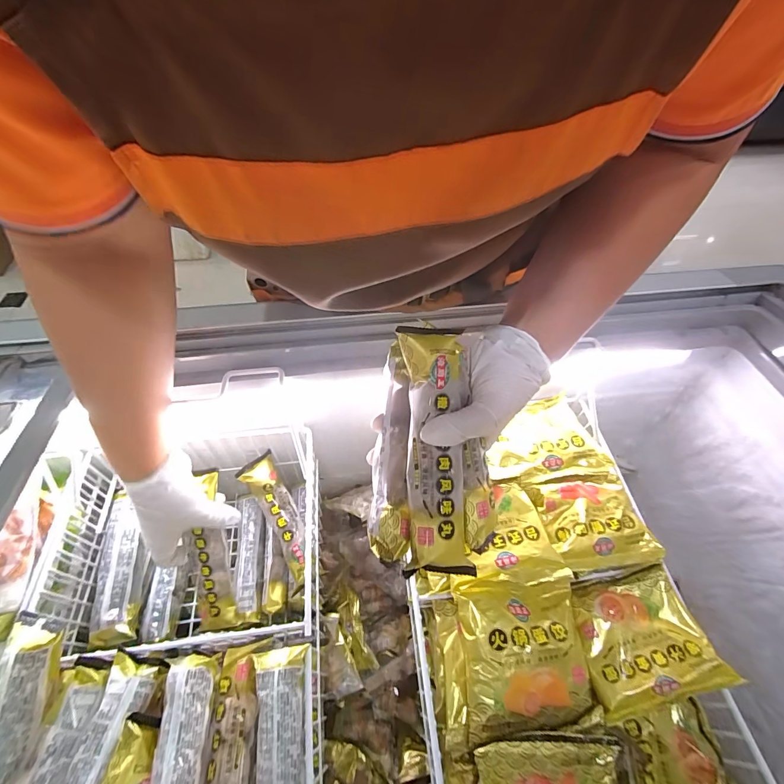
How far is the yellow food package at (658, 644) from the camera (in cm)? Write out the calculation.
Edge pixels: (607, 720), (742, 677)
Actual size ~ 13.5 cm
Apparent size = sqrt((742 - 607)**2 + (720 - 677)**2) = 142 px
Focal length ~ 390 px
Depth = focal length * actual size / apparent size = 390 * 13.5 / 142 = 37.1 cm
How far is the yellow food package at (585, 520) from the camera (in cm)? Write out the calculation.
Edge pixels: (525, 489), (662, 559)
Actual size ~ 16.9 cm
Apparent size = sqrt((662 - 525)**2 + (559 - 489)**2) = 154 px
Depth = focal length * actual size / apparent size = 390 * 16.9 / 154 = 42.8 cm
